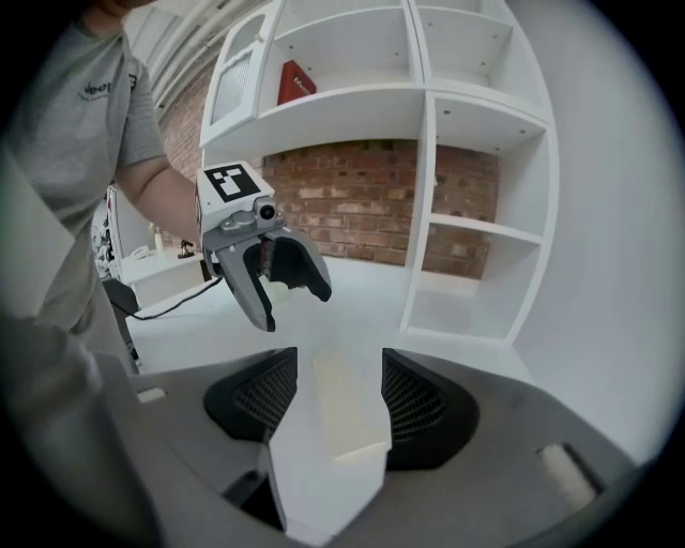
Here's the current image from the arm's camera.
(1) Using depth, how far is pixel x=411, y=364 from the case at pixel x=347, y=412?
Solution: 7.8 inches
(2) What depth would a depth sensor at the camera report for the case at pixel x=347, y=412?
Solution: 7.4 inches
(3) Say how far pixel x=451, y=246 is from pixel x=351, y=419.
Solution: 23.5 inches
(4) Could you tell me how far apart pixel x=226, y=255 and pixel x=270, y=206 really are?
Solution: 2.9 inches
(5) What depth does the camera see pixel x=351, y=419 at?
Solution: 7.0 inches
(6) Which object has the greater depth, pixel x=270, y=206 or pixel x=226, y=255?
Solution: Pixel x=270, y=206
